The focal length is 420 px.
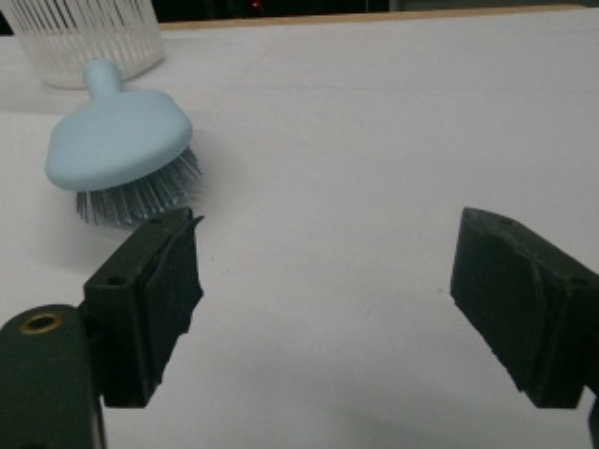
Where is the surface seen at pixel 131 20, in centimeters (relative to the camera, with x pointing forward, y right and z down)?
(35.3, -14.3, -17.4)

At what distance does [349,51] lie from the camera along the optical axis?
35.6cm

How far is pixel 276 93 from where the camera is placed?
0.310 meters

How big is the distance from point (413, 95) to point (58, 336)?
267 mm

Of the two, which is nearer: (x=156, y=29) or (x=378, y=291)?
(x=378, y=291)

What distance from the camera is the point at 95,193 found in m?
0.208

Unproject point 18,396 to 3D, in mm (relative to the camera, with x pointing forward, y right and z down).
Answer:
(51, -35, 21)

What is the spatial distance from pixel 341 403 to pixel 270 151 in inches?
6.23

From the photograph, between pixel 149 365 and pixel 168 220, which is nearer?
pixel 149 365

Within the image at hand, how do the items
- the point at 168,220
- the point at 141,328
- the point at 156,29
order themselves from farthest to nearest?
the point at 156,29, the point at 168,220, the point at 141,328

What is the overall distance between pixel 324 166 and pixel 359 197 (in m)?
0.034

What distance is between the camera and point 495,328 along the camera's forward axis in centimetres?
8.5

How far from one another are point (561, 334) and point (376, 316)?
0.291 ft

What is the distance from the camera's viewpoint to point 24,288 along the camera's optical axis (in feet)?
0.619

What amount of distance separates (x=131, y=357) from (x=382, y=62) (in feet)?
1.026

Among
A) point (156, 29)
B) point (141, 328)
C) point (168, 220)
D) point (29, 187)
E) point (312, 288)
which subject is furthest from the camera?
point (156, 29)

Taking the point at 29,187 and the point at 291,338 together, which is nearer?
the point at 291,338

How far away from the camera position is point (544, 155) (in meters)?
0.217

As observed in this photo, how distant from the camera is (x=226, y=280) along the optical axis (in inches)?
6.99

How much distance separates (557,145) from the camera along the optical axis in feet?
0.725

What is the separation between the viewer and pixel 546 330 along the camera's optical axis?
7.2cm

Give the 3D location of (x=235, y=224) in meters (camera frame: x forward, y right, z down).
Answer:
(0.204, -0.031, 0.000)

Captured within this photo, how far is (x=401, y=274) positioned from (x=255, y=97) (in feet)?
0.644
